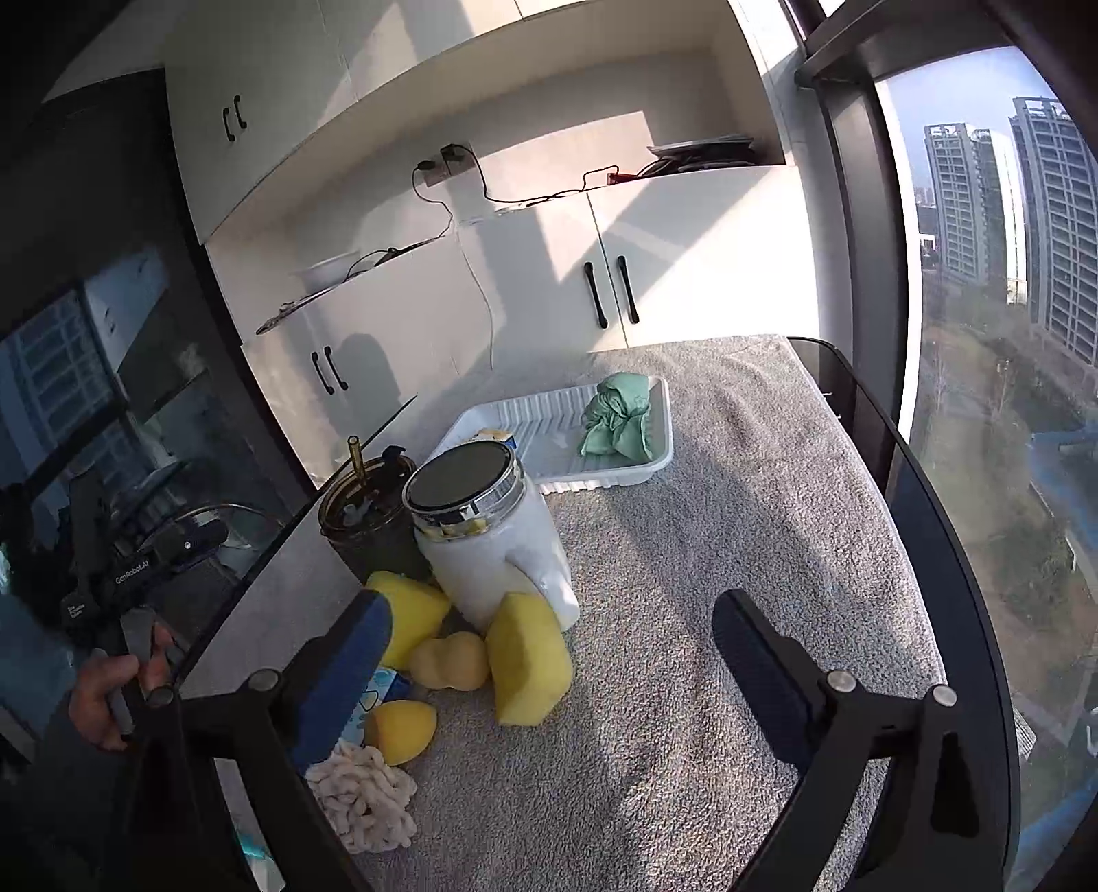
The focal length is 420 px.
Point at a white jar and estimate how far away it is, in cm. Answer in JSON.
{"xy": [486, 534], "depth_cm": 23.2}
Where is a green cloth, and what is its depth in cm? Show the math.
Position in the image: (615, 419)
Edge pixels: (616, 451), (625, 372)
Apparent size = √((625 − 616)² + (451 − 372)²) = 80 px
True size ≈ 7.9 cm
Depth = focal length × true size ÷ apparent size = 420 × 7.9 ÷ 80 = 41.5 cm
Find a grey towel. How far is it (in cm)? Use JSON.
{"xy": [650, 781], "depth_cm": 17.2}
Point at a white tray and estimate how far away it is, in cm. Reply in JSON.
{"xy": [547, 423], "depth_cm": 53.5}
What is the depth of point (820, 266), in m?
0.562
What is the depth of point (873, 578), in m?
0.220
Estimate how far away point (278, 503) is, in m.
1.269
